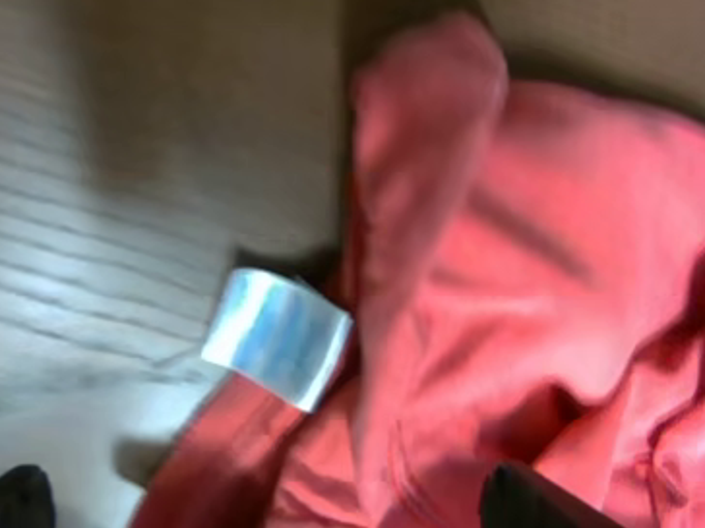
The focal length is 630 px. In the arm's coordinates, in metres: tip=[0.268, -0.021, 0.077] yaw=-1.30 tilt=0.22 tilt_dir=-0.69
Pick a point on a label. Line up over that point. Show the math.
Label: at (277, 335)
Spot straight below the gripper: (209, 291)
Gap right in the picture ≈ 0.018 m
Gap up in the picture ≈ -0.011 m
Picture right, in the arm's axes = (cos(yaw), sin(yaw)) = (cos(-1.30), sin(-1.30)) = (0.267, -0.964)
Picture up, in the arm's axes = (-sin(yaw), cos(yaw)) = (0.964, 0.267)
Move = gap right × picture right + gap up × picture up = 0.018 × (0.267, -0.964) + (-0.011) × (0.964, 0.267) = (-0.006, -0.020) m
Goal = tip + move = (0.268, -0.021) + (-0.006, -0.020) = (0.262, -0.041) m
Length of the move = √((-0.006)² + (-0.020)²) = 0.021 m
Already lined up (within 0.02 m)? 0.021 ≥ 0.02, so no
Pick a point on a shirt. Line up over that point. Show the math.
Shirt: at (574, 351)
Spot straight below the gripper: (209, 291)
Gap right in the picture ≈ 0.096 m
Gap up in the picture ≈ -0.012 m
Picture right, in the arm's axes = (cos(yaw), sin(yaw)) = (cos(-1.30), sin(-1.30)) = (0.267, -0.964)
Picture up, in the arm's axes = (-sin(yaw), cos(yaw)) = (0.964, 0.267)
Move = gap right × picture right + gap up × picture up = 0.096 × (0.267, -0.964) + (-0.012) × (0.964, 0.267) = (0.014, -0.096) m
Goal = tip + move = (0.268, -0.021) + (0.014, -0.096) = (0.282, -0.117) m
Length of the move = √(0.014² + (-0.096)²) = 0.097 m
Already lined up (within 0.02 m)? 0.097 ≥ 0.02, so no
